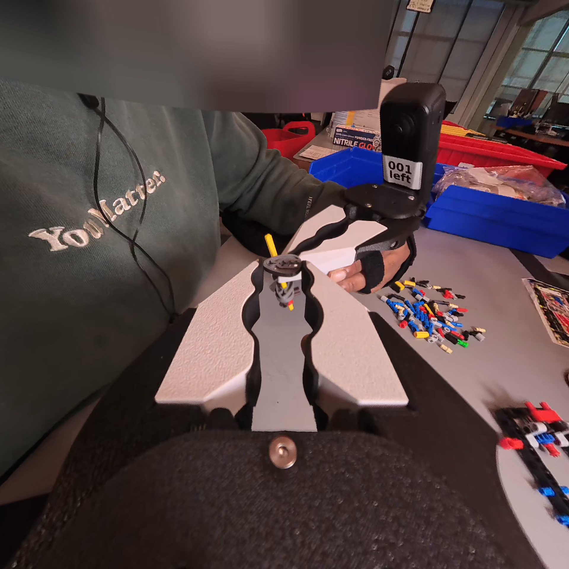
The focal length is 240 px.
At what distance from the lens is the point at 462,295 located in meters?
0.378

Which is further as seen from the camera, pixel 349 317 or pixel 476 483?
pixel 349 317

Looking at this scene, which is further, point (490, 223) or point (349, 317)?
point (490, 223)

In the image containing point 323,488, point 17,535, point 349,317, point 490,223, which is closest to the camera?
point 323,488

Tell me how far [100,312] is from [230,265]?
202mm

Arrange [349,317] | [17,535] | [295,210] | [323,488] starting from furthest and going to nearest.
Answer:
[295,210] > [17,535] > [349,317] > [323,488]

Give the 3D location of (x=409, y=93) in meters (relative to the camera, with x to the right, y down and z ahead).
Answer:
(0.094, -0.143, 0.179)

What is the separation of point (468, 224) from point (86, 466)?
66.9cm

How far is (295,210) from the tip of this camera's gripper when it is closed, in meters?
0.242

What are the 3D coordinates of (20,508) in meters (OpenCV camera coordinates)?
(-0.155, 0.132, 0.141)

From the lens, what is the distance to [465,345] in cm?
29.4

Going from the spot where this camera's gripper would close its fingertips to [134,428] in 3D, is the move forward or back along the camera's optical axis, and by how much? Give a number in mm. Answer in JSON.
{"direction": "back", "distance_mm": 96}

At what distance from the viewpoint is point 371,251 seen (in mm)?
200

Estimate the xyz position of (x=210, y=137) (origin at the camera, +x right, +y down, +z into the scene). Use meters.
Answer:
(-0.099, -0.196, 0.318)

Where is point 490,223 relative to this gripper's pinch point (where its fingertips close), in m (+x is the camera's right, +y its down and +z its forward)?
(0.436, -0.115, 0.354)

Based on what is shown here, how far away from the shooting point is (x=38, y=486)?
15.9 centimetres

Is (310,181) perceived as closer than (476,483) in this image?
No

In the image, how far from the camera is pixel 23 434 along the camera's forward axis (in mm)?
145

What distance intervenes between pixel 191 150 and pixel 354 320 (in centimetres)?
27.9

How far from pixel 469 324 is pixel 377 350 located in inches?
13.39

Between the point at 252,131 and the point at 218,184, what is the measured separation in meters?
0.098

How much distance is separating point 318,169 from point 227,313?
503 millimetres

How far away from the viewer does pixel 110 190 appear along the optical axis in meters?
0.176

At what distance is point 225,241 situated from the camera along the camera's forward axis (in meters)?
0.412

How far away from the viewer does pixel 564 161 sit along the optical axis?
2491mm

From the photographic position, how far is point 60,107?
146mm

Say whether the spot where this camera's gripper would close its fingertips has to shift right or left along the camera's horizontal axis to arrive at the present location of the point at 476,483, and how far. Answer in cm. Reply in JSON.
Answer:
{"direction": "right", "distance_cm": 3.9}
